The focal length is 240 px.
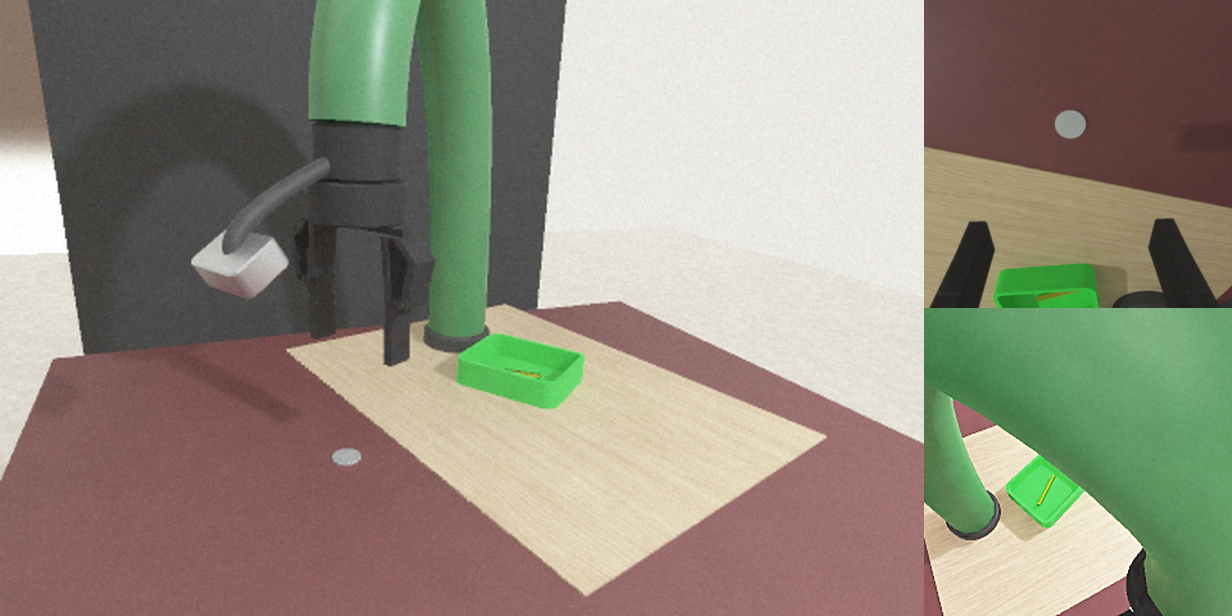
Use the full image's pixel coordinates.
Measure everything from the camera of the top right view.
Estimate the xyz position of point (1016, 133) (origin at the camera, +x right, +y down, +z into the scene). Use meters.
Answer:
(-0.053, -0.018, 0.206)

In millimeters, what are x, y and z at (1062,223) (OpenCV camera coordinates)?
(-18, 76, 264)

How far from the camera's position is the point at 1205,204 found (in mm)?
253

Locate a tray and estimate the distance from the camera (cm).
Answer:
(1047, 283), 28.4 cm

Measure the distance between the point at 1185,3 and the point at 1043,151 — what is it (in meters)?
0.150

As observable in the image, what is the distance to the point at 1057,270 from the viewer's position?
29.8 centimetres

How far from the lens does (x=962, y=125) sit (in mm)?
201

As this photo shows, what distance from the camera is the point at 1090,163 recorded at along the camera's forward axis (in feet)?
0.738

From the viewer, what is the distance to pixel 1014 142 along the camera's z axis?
0.211m

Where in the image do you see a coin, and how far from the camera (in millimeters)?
(1070, 124), 201 millimeters

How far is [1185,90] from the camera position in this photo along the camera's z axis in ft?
0.628

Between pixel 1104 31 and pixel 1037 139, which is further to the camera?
pixel 1037 139

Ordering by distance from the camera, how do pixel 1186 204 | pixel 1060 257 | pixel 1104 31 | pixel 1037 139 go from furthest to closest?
pixel 1060 257, pixel 1186 204, pixel 1037 139, pixel 1104 31

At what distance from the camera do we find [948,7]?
0.155 metres

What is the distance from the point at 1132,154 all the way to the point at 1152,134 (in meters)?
0.024

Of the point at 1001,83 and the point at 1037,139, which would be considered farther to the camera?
the point at 1037,139

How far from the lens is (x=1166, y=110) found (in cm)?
20.0

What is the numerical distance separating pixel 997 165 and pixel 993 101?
0.062m

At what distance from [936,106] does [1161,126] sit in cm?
18.7
